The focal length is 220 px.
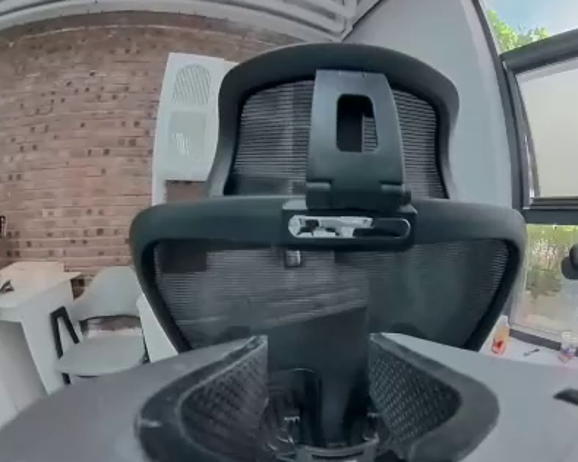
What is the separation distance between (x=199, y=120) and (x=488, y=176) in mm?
1397

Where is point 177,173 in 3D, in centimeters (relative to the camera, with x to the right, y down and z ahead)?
(-55.1, -28.1, 103.5)

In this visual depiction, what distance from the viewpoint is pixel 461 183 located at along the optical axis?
0.842m

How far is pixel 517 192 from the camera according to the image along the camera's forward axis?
2.473 ft

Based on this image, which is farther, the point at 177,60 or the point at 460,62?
the point at 177,60

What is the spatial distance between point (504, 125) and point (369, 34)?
1292 mm

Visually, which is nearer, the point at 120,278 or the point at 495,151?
the point at 495,151

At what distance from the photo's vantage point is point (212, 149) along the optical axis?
106.6 cm

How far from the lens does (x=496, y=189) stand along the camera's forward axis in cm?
69.1

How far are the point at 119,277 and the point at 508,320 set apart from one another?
217.8cm

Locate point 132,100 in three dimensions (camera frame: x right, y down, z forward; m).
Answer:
(-1.017, -0.817, 1.161)

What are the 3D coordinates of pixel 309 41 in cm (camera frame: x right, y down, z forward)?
(12.9, -163.9, 155.9)

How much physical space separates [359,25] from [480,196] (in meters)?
1.815

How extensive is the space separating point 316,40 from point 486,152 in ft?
5.431

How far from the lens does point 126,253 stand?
48.13 inches

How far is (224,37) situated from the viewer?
1.318m

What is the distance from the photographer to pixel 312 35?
147.7 cm

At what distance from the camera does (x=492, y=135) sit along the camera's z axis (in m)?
0.680

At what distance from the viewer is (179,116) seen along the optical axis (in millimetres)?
1005

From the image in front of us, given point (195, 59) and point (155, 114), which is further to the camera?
point (155, 114)

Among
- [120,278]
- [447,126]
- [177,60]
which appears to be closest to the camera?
[447,126]

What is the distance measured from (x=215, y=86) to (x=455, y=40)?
1309mm

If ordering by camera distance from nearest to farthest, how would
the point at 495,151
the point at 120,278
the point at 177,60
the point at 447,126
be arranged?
the point at 447,126, the point at 495,151, the point at 177,60, the point at 120,278
